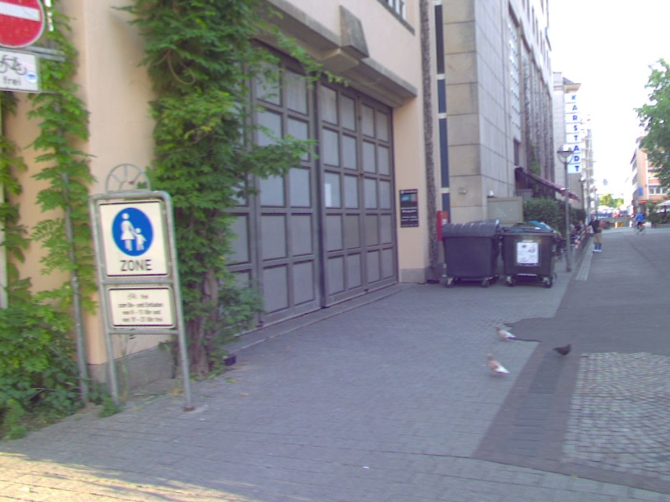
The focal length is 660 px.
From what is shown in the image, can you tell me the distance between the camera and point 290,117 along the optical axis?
35.9 feet

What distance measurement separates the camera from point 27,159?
6.42 m

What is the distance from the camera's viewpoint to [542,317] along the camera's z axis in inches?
402

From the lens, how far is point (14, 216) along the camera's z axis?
6.49m

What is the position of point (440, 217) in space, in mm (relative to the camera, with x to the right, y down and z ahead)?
(2640, -821, 16159)

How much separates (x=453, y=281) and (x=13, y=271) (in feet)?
32.7

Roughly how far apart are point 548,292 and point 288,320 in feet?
20.1

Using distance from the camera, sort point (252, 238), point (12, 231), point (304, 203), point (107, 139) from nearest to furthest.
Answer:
point (107, 139)
point (12, 231)
point (252, 238)
point (304, 203)

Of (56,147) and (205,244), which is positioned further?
(205,244)

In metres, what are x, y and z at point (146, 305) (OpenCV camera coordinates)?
(-1.45, 0.41, 5.54)

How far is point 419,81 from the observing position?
15.8 meters

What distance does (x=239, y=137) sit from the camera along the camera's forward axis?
23.4ft

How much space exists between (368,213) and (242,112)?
7.56m

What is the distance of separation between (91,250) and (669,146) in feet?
202

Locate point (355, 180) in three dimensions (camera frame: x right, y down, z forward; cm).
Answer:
(44, -142, 1367)

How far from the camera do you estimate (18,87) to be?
5548 millimetres

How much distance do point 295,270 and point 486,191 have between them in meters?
8.12

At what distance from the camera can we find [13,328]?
5793mm

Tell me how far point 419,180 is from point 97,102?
10457mm

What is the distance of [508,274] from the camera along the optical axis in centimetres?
1450

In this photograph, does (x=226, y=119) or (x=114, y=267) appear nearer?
(x=114, y=267)

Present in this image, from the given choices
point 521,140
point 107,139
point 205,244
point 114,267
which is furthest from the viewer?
point 521,140

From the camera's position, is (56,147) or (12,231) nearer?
(56,147)
